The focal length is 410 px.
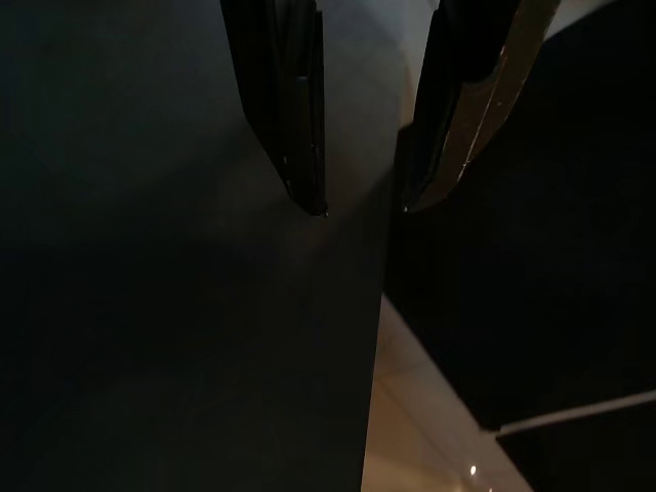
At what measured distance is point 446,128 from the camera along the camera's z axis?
7.4 centimetres

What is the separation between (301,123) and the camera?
0.076 meters

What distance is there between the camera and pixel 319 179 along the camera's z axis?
0.307 ft

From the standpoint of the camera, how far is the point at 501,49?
6.1cm

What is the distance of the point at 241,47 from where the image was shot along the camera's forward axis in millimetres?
66

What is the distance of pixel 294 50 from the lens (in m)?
0.067

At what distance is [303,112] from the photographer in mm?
74
